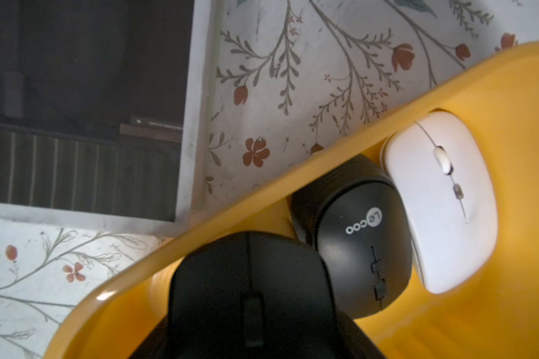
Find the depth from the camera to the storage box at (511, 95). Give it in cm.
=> The camera is separated from the storage box at (511, 95) by 10 centimeters.
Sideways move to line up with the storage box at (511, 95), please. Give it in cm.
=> Seen from the wrist camera, the storage box at (511, 95) is offset from the fingertips by 12 centimeters right.
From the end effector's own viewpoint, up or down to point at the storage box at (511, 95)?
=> For the jaws to point directly at the storage box at (511, 95), the camera frame direction is up.
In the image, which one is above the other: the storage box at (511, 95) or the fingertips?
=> The storage box at (511, 95) appears above the fingertips in the image.
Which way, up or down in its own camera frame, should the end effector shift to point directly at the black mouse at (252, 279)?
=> In the wrist camera image, pointing straight at the black mouse at (252, 279) requires the gripper to move up.
